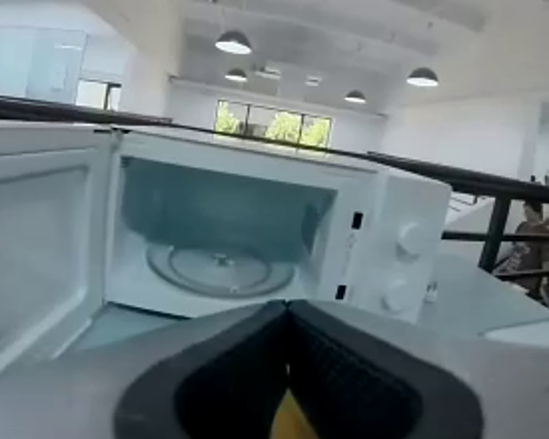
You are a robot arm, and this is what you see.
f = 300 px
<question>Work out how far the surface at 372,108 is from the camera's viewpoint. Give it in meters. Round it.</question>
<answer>roughly 6.26m</answer>
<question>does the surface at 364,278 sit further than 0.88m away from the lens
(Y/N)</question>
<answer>N</answer>
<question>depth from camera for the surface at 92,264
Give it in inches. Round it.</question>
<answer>roughly 14in</answer>
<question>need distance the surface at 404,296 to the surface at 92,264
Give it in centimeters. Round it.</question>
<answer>roughly 39cm</answer>
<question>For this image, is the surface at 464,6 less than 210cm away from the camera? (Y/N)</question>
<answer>N</answer>
